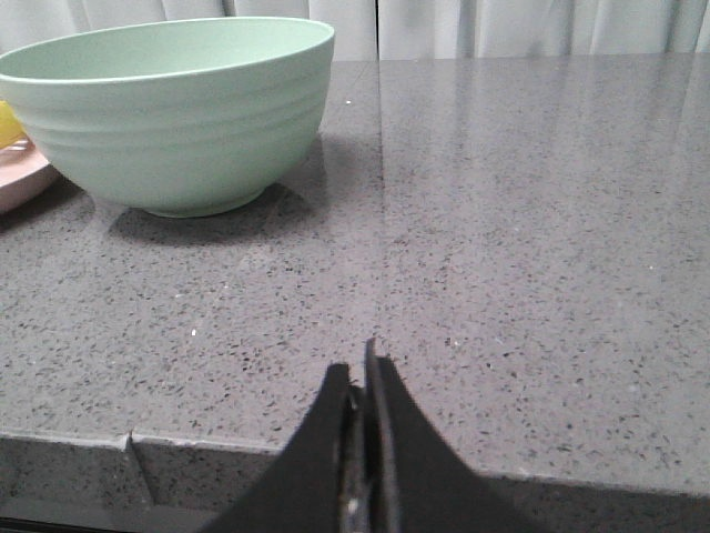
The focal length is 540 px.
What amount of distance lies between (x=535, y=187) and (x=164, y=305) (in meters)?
0.242

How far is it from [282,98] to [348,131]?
203 mm

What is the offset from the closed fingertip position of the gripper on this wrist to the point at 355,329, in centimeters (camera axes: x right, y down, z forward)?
(-0.1, 0.2, 12.7)

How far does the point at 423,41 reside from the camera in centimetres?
71.8

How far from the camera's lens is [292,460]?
7.7 centimetres

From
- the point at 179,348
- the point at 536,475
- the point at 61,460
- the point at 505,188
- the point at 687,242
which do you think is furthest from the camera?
the point at 505,188

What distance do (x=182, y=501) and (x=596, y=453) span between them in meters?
0.148

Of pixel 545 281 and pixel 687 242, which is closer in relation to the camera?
pixel 545 281

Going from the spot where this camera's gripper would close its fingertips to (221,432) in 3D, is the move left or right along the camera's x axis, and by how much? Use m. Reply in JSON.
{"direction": "left", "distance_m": 0.050}

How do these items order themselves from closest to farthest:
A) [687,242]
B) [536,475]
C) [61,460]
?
[536,475]
[61,460]
[687,242]

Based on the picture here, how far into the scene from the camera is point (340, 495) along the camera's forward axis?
69 millimetres

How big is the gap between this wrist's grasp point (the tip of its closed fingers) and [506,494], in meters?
0.090

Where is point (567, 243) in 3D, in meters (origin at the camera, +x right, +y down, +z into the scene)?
(0.116, -0.005, 0.296)

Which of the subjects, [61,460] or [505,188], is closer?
[61,460]

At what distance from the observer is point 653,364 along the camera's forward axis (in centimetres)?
21.4

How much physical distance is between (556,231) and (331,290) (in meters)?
0.135

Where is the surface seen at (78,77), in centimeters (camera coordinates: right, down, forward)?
(-19.0, -12.3, 38.3)

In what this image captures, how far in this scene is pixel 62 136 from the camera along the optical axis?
0.901 ft

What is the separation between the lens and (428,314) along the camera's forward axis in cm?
24.9

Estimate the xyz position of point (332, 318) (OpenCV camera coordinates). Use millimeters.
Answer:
(-9, 30, 251)

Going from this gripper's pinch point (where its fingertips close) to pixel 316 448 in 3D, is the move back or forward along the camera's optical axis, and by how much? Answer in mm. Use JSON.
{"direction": "back", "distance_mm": 36}

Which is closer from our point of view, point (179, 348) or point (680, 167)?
point (179, 348)

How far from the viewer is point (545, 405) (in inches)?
7.84

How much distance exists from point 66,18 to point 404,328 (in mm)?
776

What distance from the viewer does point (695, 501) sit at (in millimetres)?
168

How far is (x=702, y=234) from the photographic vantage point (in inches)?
11.66

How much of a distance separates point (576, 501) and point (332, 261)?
162 mm
